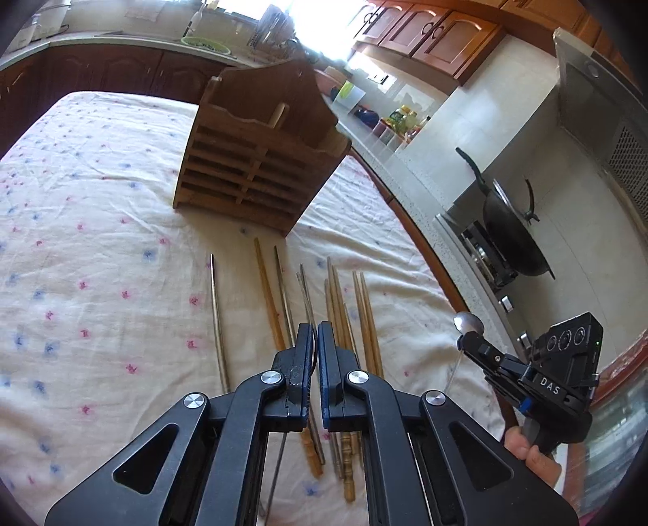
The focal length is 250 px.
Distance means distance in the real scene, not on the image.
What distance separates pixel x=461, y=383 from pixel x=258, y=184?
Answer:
The distance from pixel x=461, y=383 to pixel x=258, y=184 is 39.6cm.
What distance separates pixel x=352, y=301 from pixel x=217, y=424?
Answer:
The distance from pixel x=352, y=301 to pixel x=217, y=424 is 24.1cm.
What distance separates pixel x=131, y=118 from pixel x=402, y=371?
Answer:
The distance from pixel x=131, y=118 to pixel x=402, y=371 is 54.4cm.
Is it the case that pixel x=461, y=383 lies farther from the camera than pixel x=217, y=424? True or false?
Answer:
True.
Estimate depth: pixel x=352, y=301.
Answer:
The camera is separated from pixel x=352, y=301 by 29.3cm.
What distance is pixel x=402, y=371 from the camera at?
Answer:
Along the camera's viewing axis, pixel x=402, y=371 is 26.0cm out.
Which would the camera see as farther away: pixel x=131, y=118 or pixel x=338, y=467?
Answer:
Measured from the camera, the farther of pixel x=131, y=118 and pixel x=338, y=467 is pixel x=131, y=118.
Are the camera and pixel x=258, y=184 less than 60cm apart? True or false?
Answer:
True.
